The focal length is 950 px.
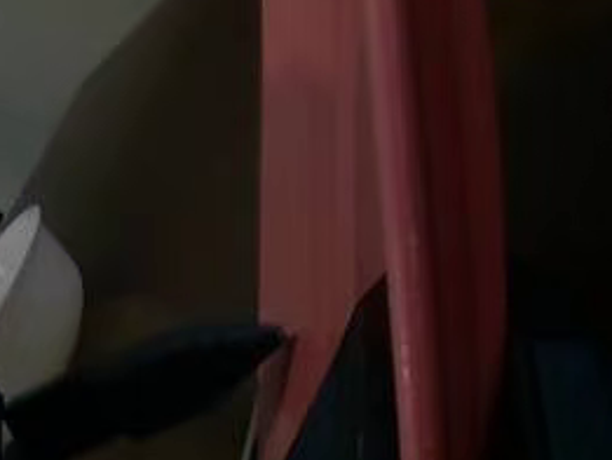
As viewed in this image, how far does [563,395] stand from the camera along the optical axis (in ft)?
0.250

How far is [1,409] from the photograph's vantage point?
0.823ft

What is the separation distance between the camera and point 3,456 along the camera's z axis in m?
0.246

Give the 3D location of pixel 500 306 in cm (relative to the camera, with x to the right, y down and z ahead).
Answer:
(1.7, 0.7, 8.4)

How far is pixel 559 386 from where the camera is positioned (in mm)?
77

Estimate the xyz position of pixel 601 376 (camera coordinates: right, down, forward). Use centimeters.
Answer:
(2.4, 1.2, 7.8)

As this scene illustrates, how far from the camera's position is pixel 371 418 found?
0.242ft

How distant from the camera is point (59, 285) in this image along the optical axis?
489 millimetres

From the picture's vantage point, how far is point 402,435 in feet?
0.223

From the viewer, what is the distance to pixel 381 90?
0.224 feet

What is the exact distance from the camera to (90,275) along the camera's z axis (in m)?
0.555
